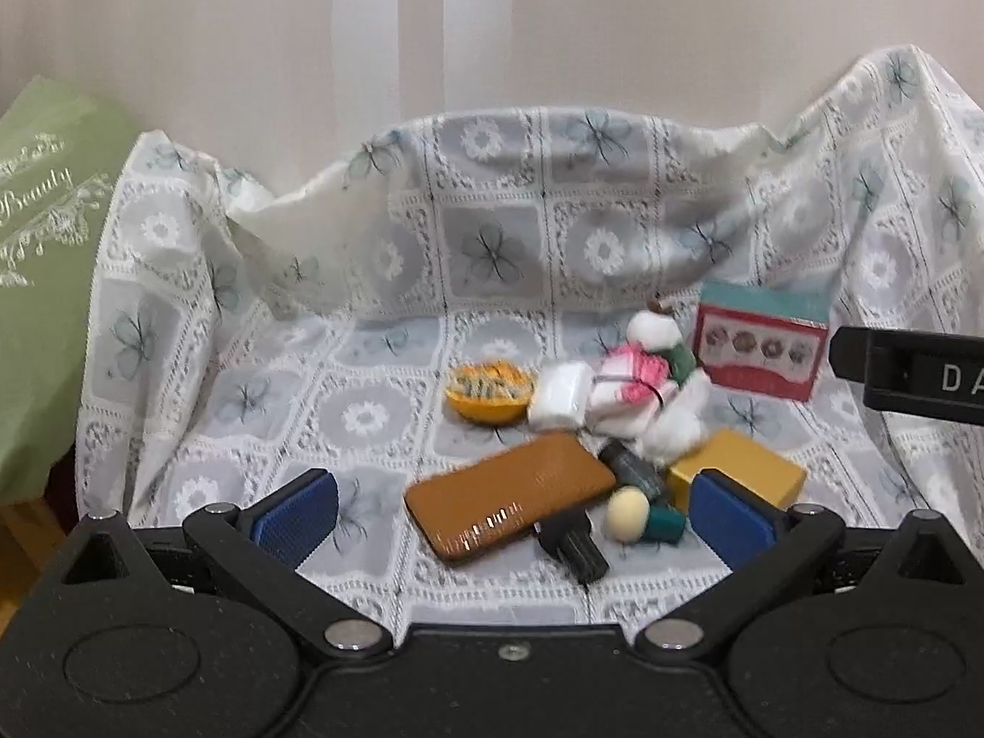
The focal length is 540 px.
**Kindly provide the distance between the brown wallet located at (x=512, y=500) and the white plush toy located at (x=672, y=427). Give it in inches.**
5.4

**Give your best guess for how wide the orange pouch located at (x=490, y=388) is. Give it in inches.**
3.0

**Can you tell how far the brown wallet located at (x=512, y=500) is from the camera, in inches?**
15.1

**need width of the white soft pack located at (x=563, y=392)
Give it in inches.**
2.0

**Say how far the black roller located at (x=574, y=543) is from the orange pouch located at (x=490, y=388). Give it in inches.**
6.8

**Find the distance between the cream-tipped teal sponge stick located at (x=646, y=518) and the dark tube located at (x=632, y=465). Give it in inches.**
2.1

